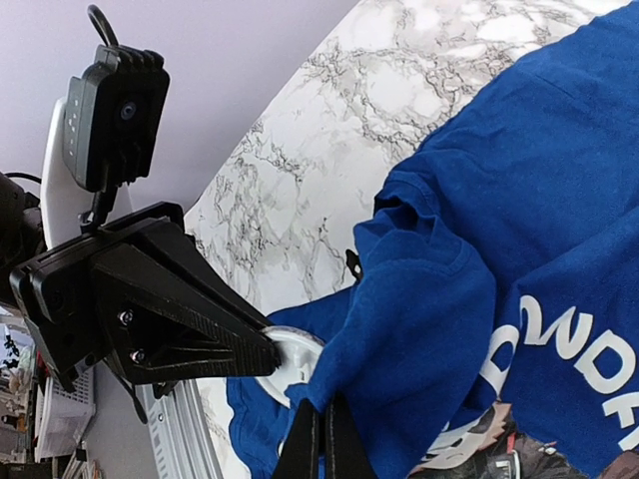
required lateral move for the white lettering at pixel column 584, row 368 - right
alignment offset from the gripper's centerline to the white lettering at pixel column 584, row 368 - right by 12.9 centimeters; down by 2.1 centimeters
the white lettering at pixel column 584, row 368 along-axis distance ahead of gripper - 1.8 centimeters
